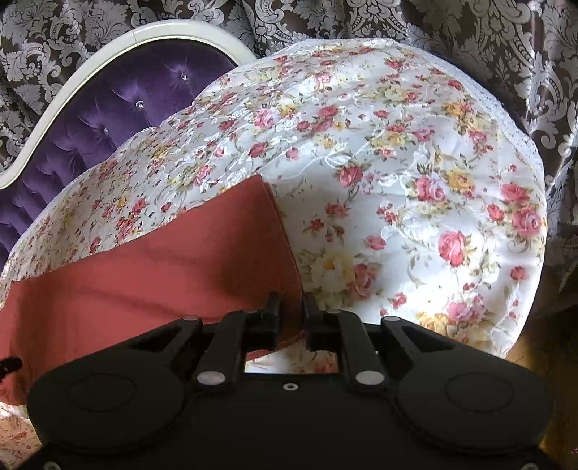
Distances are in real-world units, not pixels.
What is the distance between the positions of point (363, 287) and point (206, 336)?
0.12 metres

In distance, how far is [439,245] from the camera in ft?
0.56

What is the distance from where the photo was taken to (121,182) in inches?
14.10

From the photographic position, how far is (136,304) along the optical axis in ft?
0.62

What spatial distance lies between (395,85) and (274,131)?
0.16 metres

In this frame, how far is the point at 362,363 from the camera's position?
0.205 ft

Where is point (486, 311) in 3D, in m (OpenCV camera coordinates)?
(0.130, 0.049, 0.141)

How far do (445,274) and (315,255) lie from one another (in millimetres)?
95

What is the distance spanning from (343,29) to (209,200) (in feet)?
1.62

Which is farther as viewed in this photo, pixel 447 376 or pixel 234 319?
pixel 234 319

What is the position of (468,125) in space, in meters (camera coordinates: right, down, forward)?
(0.179, -0.114, 0.215)

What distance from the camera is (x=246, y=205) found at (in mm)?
223

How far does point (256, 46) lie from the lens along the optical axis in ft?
1.52

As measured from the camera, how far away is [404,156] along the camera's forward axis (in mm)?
215

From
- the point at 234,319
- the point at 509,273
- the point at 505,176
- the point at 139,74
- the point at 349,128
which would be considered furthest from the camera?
the point at 139,74

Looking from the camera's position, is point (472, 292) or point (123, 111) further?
point (123, 111)

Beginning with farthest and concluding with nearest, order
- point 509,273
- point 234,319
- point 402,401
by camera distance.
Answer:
point 509,273
point 234,319
point 402,401

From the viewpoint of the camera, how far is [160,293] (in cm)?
18.8

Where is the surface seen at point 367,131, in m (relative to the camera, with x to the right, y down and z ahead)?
(0.074, -0.105, 0.244)

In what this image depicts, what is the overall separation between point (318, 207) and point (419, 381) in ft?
0.56

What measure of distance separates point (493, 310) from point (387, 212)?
0.11 m

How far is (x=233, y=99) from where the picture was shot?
37.6cm
